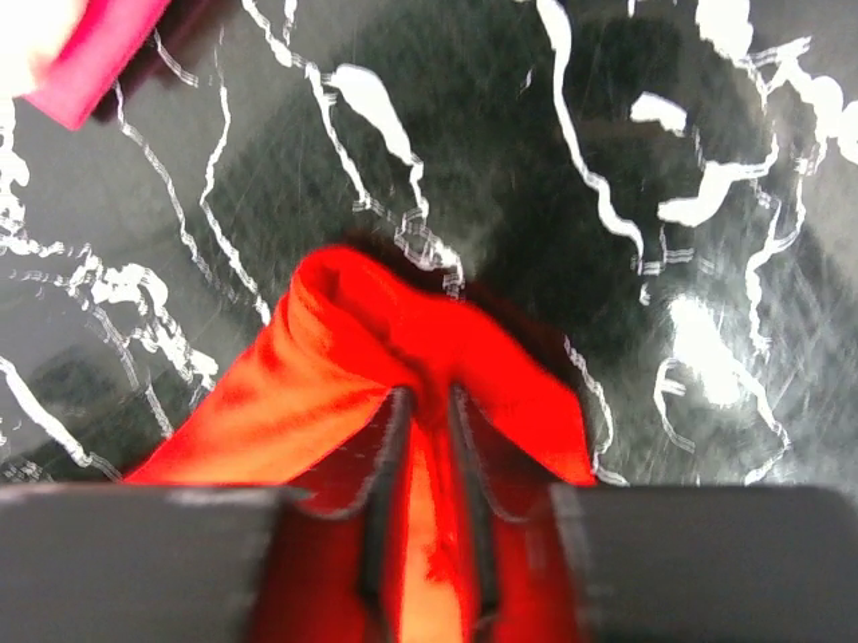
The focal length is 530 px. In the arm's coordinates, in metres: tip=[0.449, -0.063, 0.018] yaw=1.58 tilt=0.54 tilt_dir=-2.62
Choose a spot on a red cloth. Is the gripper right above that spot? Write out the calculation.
Red cloth: pixel (353, 334)
Where the gripper would land: (428, 395)
Offset right in the image ≈ -0.020 m
Offset up in the image ≈ 0.017 m
Image right, in the arm's axes = (cos(yaw), sin(yaw)) = (cos(1.58), sin(1.58)) = (-0.009, 1.000)
Image up, in the arm's axes = (-sin(yaw), cos(yaw)) = (-1.000, -0.009)
Move = offset right · image right + offset up · image up = -0.020 · (-0.009, 1.000) + 0.017 · (-1.000, -0.009) = (-0.017, -0.020) m
Target = tip + move = (0.449, -0.063) + (-0.017, -0.020) = (0.432, -0.083) m
Length of the move = √((-0.017)² + (-0.020)²) = 0.026 m
Lined up (within 0.02 m)? 0.026 ≥ 0.02, so no
